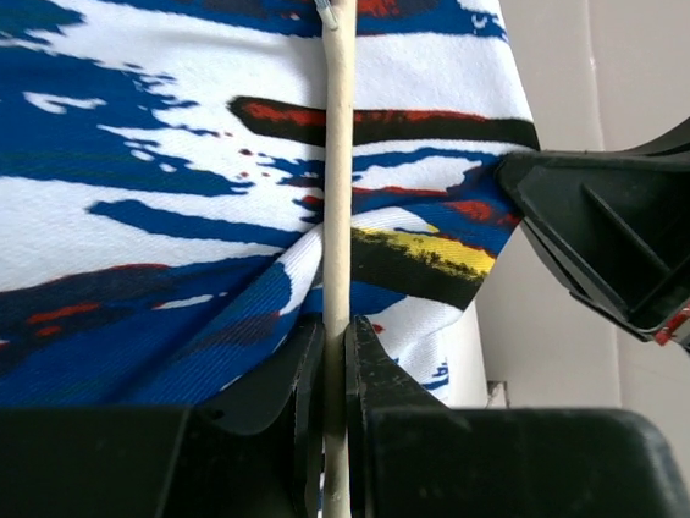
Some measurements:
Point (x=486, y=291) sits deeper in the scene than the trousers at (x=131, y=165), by 478 mm.
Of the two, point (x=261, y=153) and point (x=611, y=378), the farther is point (x=611, y=378).
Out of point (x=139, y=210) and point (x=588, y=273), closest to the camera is point (x=139, y=210).
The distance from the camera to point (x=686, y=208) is 186 mm.
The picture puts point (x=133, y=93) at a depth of 109 mm.
